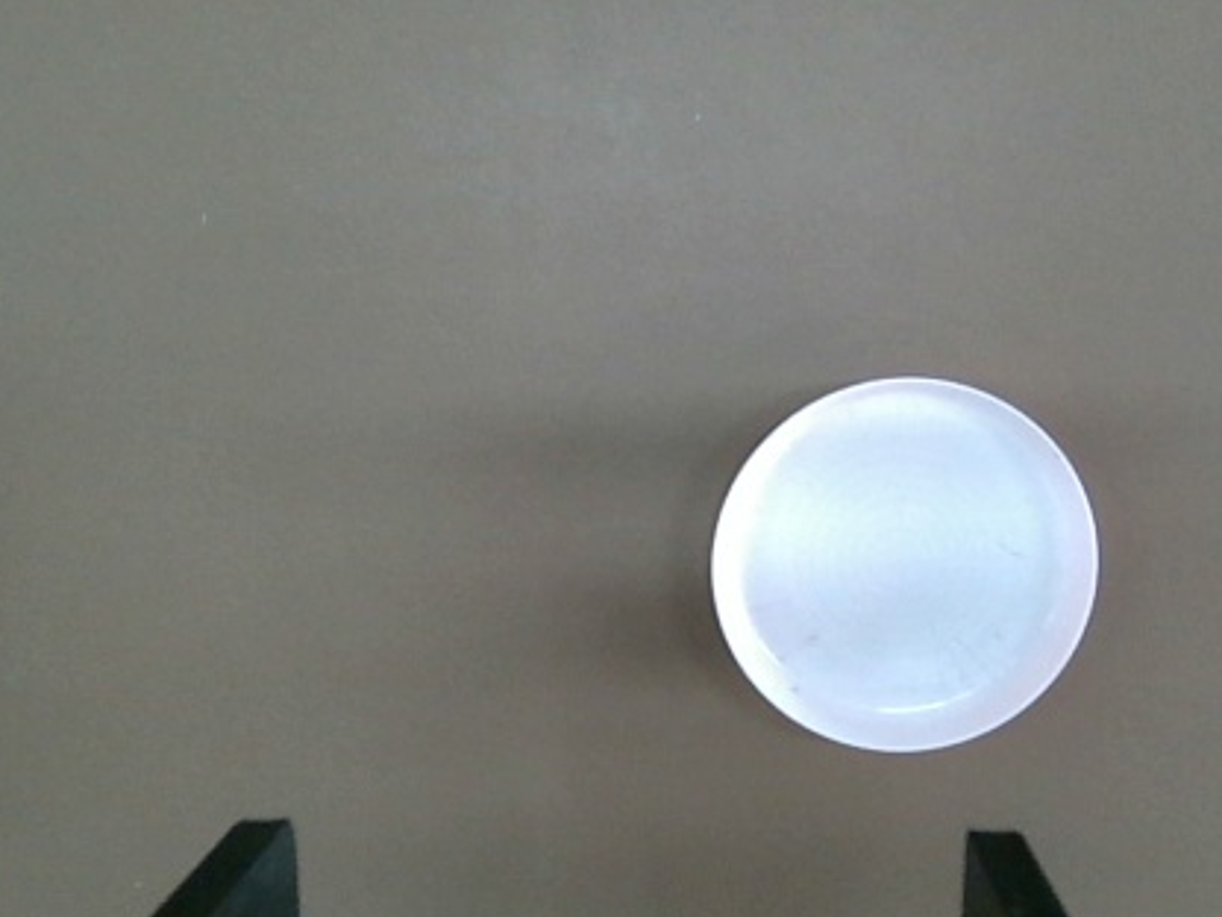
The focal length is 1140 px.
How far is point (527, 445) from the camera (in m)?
0.559
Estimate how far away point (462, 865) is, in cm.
59.1
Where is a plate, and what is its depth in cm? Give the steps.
Position in the image: (906, 542)
Endpoints: (769, 699), (1039, 429)
Apparent size = sqrt((1039 - 769)^2 + (699 - 429)^2) = 382 px
Real size: about 18.6 cm
Depth = focal length * real size / apparent size = 1140 * 18.6 / 382 = 55.5 cm
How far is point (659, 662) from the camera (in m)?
0.575
